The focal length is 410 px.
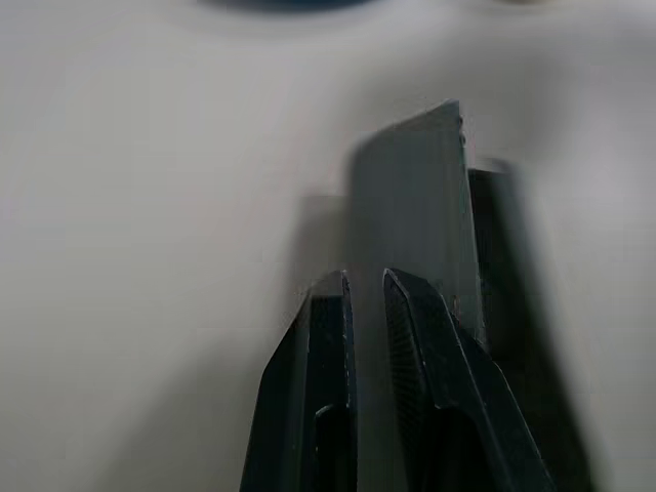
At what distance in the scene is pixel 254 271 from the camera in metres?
0.151

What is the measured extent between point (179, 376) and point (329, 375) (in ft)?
0.270

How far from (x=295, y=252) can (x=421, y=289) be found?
0.082 m

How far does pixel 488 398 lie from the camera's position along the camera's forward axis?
2.39 inches

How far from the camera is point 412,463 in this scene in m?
0.067

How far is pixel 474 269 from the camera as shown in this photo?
8.9 centimetres

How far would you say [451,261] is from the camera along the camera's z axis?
0.094m

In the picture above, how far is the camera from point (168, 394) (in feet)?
0.409

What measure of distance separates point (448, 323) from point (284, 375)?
0.030 metres

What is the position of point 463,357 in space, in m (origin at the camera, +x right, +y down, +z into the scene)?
(0.022, 0.018, 0.066)

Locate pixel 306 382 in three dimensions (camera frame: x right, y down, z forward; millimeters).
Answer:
(-3, 21, 63)

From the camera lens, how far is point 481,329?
85 mm

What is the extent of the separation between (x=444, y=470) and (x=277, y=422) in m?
0.027

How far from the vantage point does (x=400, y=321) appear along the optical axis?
78 mm

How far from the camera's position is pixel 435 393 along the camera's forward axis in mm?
60

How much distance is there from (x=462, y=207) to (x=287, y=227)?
0.263ft

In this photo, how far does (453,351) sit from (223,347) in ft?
0.288

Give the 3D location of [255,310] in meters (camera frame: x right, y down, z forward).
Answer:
(-0.026, 0.022, 0.143)
